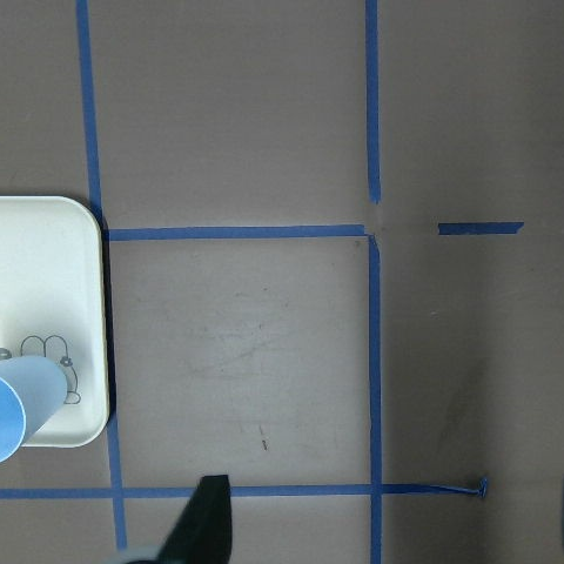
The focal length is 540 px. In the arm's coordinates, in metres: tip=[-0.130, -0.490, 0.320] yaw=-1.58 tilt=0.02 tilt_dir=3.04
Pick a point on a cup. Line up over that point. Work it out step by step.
Cup: pixel (24, 388)
Where the gripper would land: (372, 302)
Gap right in the image ≈ -0.274 m
Gap up in the image ≈ -0.054 m
Image right, in the arm's axes = (cos(yaw), sin(yaw)) = (cos(-1.58), sin(-1.58)) = (-0.009, -1.000)
Image up, in the arm's axes = (-sin(yaw), cos(yaw)) = (1.000, -0.009)
Move = gap right * image right + gap up * image up = -0.274 * (-0.009, -1.000) + (-0.054) * (1.000, -0.009) = (-0.052, 0.274) m
Goal = tip + move = (-0.130, -0.490) + (-0.052, 0.274) = (-0.182, -0.216) m
Length of the move = sqrt((-0.052)^2 + 0.274^2) = 0.279 m
Lined up before the move (within 0.02 m)? 0.279 >= 0.02, so no
